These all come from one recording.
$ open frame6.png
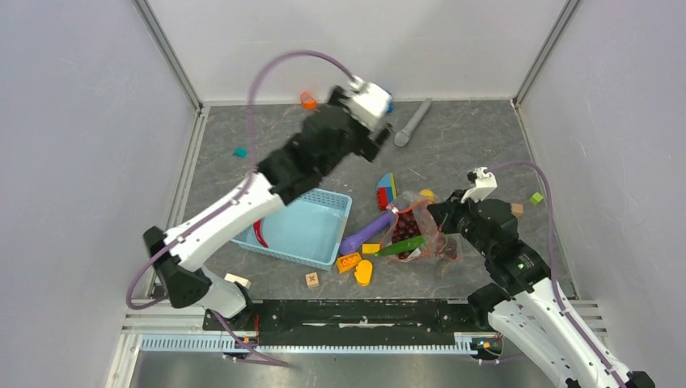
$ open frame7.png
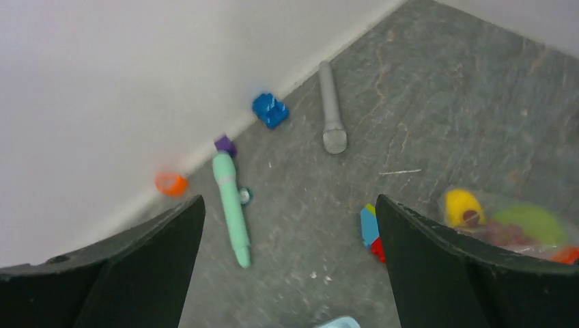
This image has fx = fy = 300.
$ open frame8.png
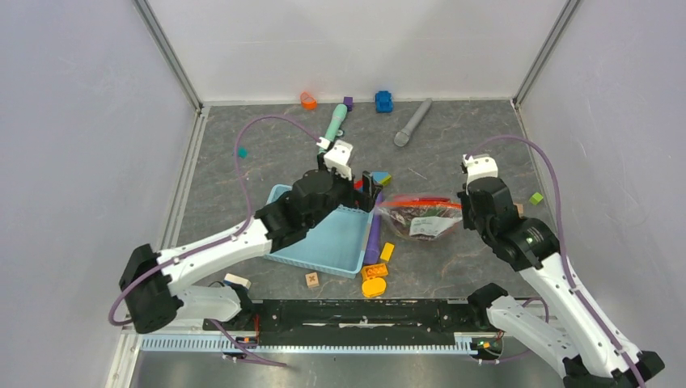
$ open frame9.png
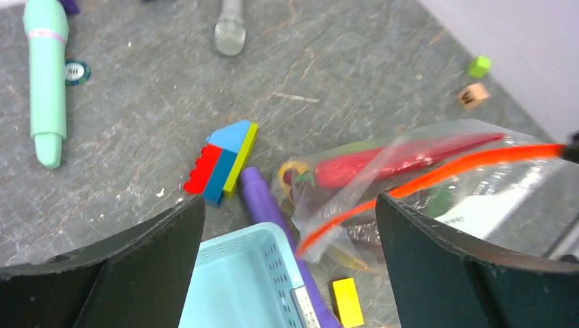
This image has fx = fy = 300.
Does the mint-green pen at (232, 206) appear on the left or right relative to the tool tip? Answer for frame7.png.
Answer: The mint-green pen at (232, 206) lies to the gripper's left.
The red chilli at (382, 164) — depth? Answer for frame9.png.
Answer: The photo places the red chilli at (382, 164) at a depth of 9.5 inches.
